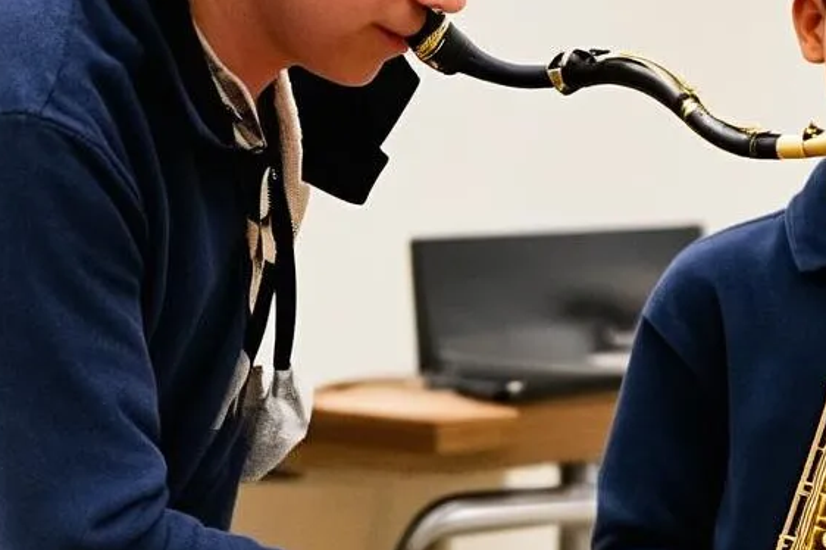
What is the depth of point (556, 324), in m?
2.652
